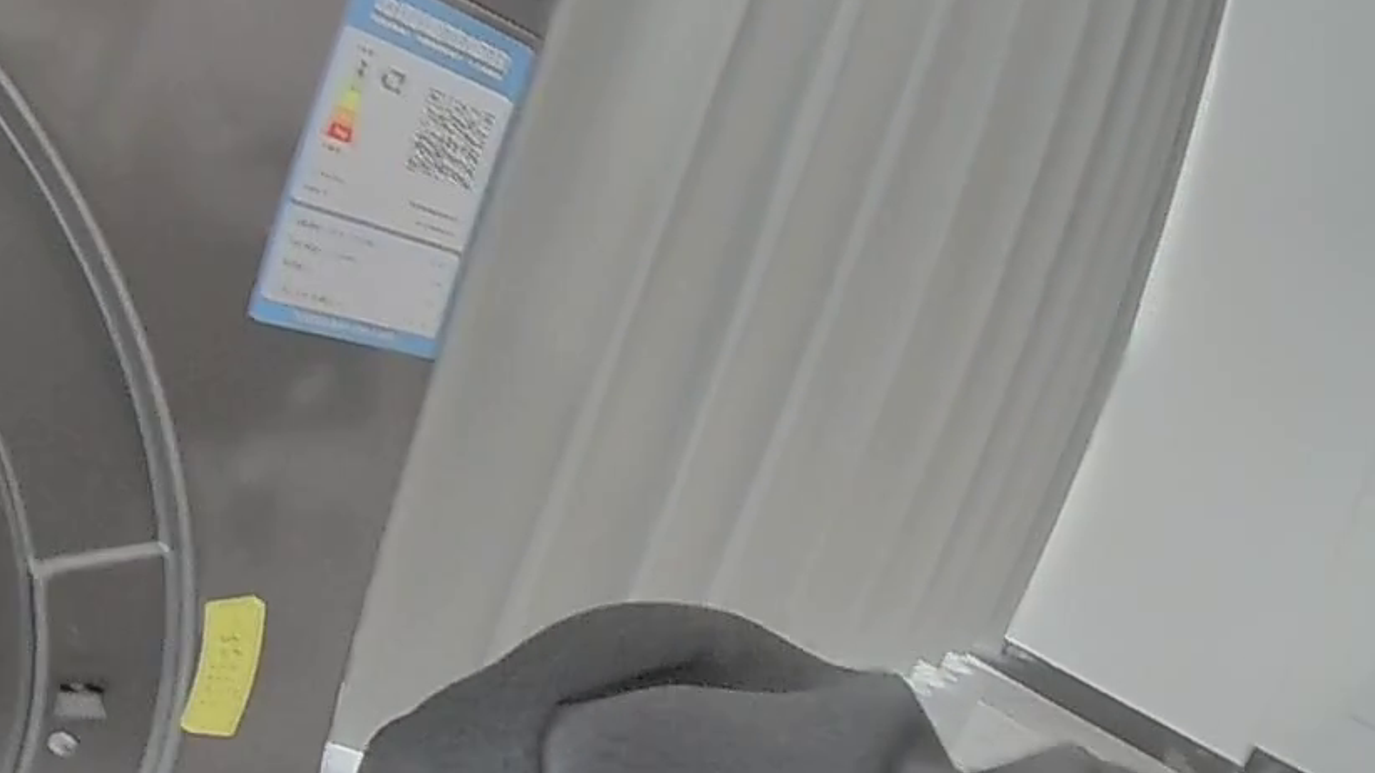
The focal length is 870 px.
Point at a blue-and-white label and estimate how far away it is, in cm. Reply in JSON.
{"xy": [422, 91], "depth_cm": 25.5}
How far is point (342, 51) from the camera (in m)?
0.235
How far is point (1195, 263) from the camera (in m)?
2.054
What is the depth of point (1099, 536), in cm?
217.4
